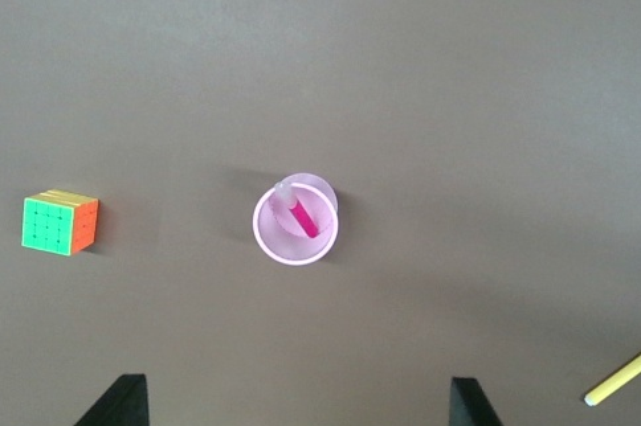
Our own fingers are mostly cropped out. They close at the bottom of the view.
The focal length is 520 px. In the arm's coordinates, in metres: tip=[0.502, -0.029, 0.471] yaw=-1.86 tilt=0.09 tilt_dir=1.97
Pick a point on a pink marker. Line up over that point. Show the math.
Pink marker: at (285, 195)
Going straight down, the gripper lands at: (351, 208)
Gap right in the picture: about -0.073 m
Gap up in the picture: about 0.022 m
Picture right, in the arm's axes = (cos(yaw), sin(yaw)) = (cos(-1.86), sin(-1.86)) = (-0.285, -0.958)
Picture up, in the arm's axes = (-sin(yaw), cos(yaw)) = (0.958, -0.285)
Move = gap right * picture right + gap up * picture up = -0.073 * (-0.285, -0.958) + 0.022 * (0.958, -0.285) = (0.042, 0.064) m
Goal = tip + move = (0.502, -0.029) + (0.042, 0.064) = (0.544, 0.035) m
Length of the move = sqrt(0.042^2 + 0.064^2) = 0.077 m
Lined up already (within 0.02 m)? 0.077 >= 0.02, so no
